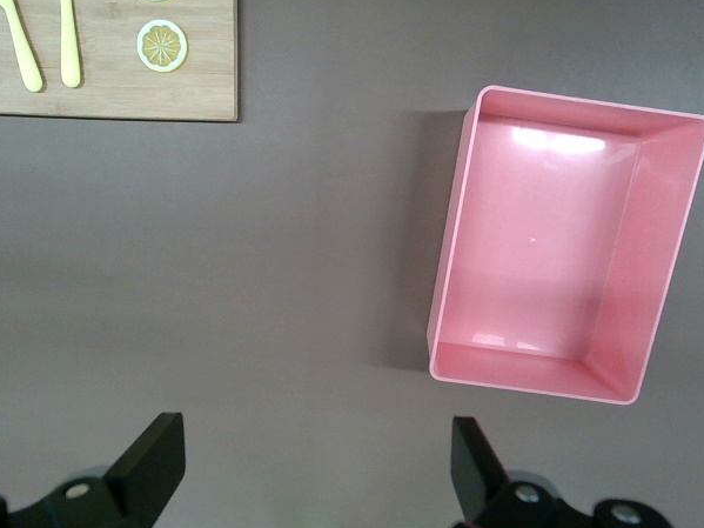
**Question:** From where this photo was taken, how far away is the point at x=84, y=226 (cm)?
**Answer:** roughly 59.5 centimetres

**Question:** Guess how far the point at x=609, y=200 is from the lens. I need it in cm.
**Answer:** roughly 56.9 centimetres

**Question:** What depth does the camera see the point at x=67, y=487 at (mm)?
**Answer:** roughly 105 millimetres

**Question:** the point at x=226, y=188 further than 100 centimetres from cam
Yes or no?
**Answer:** no

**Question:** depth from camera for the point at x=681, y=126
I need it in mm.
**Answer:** roughly 487 millimetres

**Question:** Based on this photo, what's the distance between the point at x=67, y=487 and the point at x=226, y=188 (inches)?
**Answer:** roughly 19.9 inches

